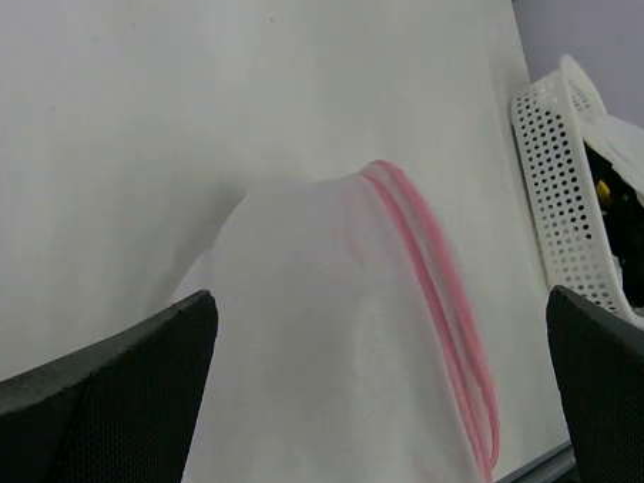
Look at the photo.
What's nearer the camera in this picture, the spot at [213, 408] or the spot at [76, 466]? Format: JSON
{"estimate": "spot at [76, 466]"}

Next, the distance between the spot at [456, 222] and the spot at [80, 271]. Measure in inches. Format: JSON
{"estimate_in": 14.1}

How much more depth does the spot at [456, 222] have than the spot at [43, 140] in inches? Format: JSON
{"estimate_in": 10.7}

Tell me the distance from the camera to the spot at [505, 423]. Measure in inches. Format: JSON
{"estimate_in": 19.5}

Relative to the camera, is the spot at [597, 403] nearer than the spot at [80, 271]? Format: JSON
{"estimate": true}

